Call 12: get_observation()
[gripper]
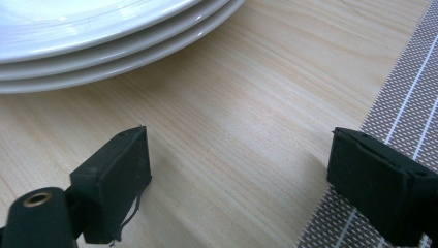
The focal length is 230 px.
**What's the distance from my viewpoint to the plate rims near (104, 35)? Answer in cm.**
7.2 cm

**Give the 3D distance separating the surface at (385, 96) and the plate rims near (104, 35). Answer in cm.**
13.6 cm

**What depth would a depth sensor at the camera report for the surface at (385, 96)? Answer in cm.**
12.0 cm

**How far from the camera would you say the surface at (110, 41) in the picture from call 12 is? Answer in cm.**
7.9 cm

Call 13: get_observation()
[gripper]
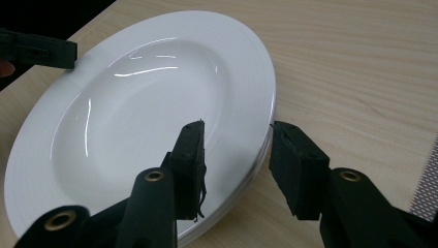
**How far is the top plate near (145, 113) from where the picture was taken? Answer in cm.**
21.8 cm

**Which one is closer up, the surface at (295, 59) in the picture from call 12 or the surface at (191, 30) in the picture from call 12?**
the surface at (191, 30) in the picture from call 12

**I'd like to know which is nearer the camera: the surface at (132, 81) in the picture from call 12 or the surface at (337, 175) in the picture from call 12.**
the surface at (337, 175) in the picture from call 12

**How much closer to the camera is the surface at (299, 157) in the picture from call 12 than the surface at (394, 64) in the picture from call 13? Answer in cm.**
7.9 cm

